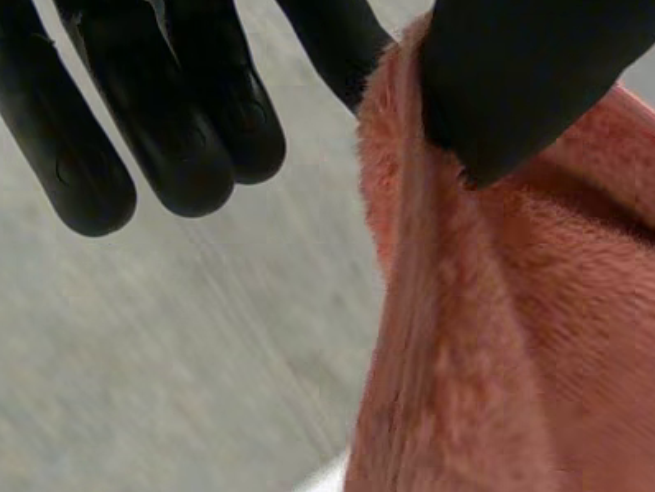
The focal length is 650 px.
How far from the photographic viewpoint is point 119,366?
65.8cm

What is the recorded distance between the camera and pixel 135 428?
2.165ft

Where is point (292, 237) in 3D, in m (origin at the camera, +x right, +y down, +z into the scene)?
(-0.041, -0.010, 0.729)

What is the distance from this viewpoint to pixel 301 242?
2.403 ft

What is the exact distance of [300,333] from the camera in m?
0.725

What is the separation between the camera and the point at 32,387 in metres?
0.629

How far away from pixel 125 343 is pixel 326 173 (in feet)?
0.958

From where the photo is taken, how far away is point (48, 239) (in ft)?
2.110

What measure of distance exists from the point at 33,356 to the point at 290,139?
14.21 inches

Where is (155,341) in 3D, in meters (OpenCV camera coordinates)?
(-0.182, 0.101, 0.672)

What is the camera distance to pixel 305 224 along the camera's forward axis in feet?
2.413

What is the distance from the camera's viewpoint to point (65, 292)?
64.5cm

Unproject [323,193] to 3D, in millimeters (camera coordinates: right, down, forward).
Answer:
(-6, -61, 745)

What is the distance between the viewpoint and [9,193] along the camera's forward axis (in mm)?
633

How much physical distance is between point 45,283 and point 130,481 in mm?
221

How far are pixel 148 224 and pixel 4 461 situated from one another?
27.6 centimetres

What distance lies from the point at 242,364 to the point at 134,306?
133 millimetres

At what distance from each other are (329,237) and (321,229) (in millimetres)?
14
